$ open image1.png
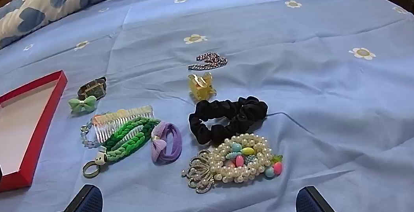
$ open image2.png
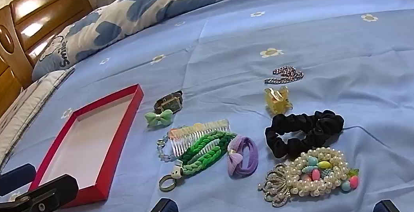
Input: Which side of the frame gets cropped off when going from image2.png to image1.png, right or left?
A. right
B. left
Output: B
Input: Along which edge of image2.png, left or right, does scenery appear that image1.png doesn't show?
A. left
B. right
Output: A
